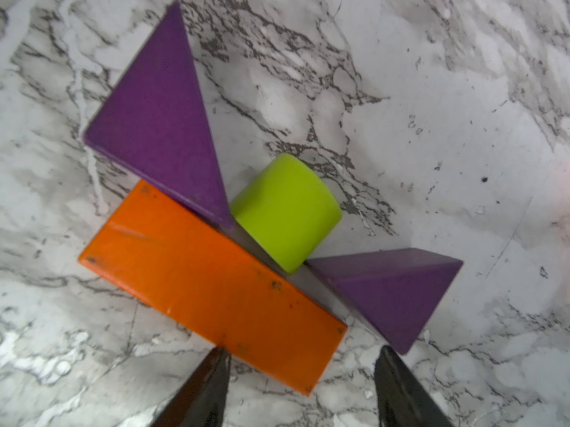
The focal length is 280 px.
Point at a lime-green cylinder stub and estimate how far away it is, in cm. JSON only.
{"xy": [286, 212], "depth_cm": 9.7}
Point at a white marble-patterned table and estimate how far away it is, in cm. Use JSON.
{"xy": [455, 92], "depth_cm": 14.0}
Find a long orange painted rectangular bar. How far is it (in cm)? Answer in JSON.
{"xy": [213, 283], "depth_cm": 9.0}
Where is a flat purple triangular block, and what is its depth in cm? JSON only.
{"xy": [159, 114], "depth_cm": 7.2}
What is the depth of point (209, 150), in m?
0.076
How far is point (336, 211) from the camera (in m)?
0.105
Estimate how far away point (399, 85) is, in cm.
12.9
